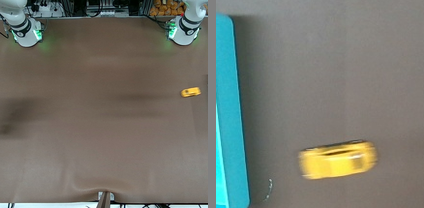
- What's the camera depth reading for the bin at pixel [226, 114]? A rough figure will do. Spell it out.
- Twenty-one inches.
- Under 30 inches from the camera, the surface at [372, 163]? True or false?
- True.
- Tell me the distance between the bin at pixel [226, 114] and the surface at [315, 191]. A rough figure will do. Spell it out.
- Seven inches.
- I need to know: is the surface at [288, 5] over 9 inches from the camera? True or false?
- True.
